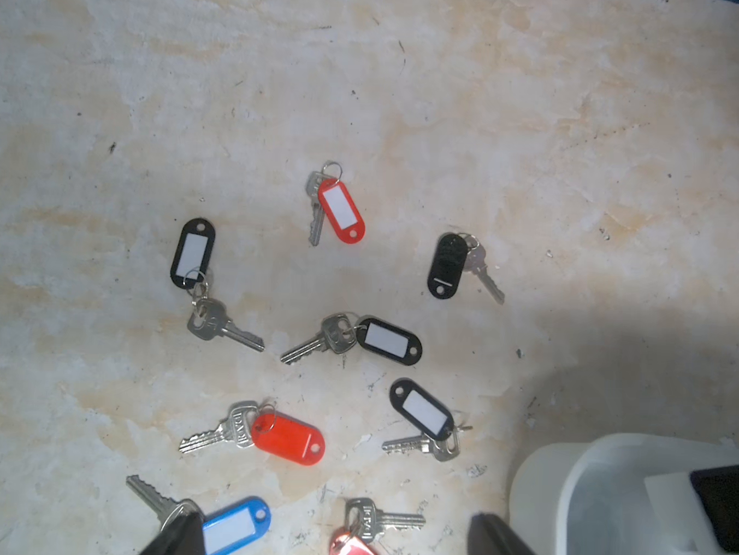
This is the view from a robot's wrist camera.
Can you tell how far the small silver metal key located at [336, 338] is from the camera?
Around 0.252 meters
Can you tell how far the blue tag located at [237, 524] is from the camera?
Around 0.222 meters
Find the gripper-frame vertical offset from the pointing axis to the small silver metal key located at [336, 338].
Down by 0.035 meters
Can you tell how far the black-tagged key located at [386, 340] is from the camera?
Around 0.255 meters
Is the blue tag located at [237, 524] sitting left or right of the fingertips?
Left
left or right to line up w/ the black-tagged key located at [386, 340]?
Right
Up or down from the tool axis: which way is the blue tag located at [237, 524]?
Down
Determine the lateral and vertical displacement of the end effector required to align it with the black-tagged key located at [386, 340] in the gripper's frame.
Right by 0.027 meters, down by 0.037 meters
